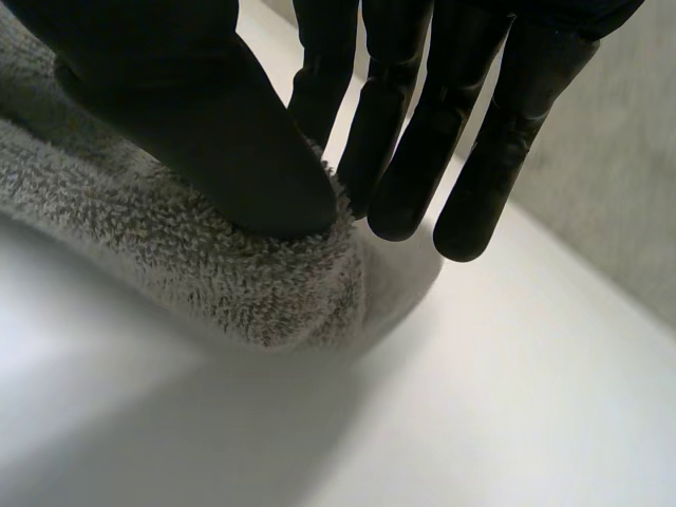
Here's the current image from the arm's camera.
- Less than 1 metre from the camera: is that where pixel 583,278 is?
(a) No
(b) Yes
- b
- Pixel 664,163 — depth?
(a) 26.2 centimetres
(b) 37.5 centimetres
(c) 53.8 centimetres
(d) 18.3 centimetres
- c
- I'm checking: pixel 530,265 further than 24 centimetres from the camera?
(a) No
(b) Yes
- b
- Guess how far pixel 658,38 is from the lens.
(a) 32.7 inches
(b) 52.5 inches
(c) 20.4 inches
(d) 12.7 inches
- c
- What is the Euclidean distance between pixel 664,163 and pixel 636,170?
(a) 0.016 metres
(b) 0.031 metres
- b
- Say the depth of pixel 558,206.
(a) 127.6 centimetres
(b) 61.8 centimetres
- b
